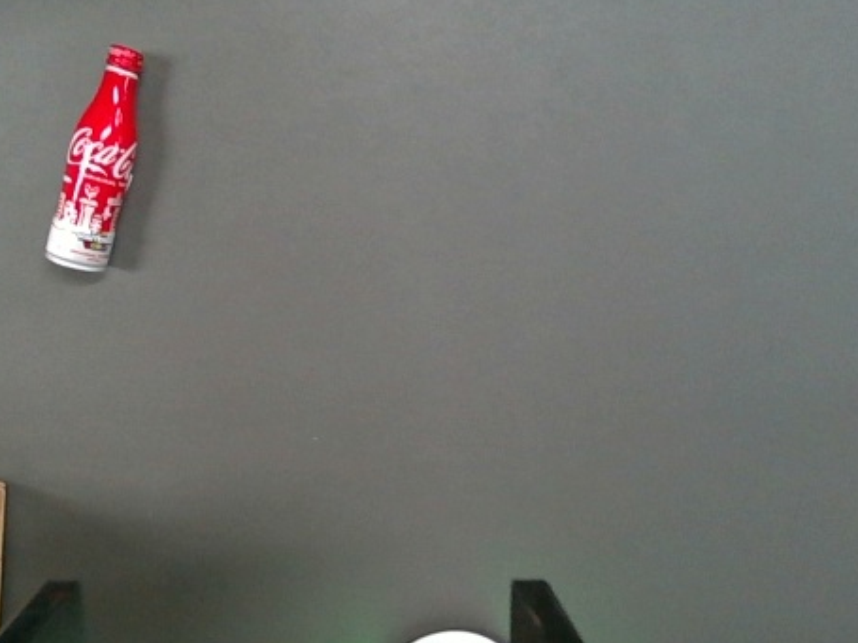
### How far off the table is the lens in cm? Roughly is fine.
Approx. 68 centimetres.

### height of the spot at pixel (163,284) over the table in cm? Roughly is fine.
Approx. 0 centimetres.

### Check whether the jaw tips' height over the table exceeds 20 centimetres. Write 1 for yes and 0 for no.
1.

